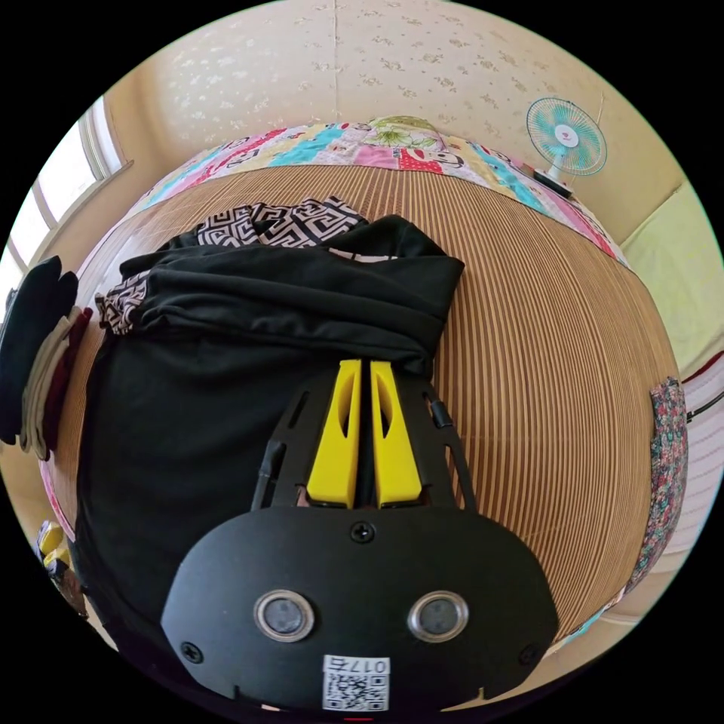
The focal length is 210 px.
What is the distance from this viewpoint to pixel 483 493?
134 millimetres

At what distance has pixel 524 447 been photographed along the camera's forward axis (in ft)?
0.488

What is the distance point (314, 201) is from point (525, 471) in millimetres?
424

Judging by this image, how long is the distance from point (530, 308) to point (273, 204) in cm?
43.0

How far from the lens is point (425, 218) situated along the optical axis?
0.885ft

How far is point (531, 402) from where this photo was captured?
165 millimetres

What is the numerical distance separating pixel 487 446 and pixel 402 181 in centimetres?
48.8

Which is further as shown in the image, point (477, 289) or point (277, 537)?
point (477, 289)

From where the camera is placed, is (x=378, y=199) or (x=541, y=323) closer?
(x=541, y=323)

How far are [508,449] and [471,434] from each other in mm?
41

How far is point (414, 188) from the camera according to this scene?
1.042 ft

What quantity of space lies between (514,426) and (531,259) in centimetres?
28.0

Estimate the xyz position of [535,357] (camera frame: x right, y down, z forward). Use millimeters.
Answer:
(187, -13, 183)

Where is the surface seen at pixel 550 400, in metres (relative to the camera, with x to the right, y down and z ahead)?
(0.193, 0.033, 0.166)

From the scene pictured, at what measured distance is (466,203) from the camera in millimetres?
304

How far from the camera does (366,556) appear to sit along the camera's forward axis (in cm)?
3.9

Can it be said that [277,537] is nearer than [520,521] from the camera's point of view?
Yes

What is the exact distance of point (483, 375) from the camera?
0.569 feet

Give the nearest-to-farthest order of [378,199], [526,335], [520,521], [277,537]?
[277,537]
[520,521]
[526,335]
[378,199]

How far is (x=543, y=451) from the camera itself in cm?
14.7

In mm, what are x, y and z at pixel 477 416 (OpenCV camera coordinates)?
(95, 40, 159)

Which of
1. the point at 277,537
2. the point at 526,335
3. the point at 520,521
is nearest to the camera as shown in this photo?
the point at 277,537
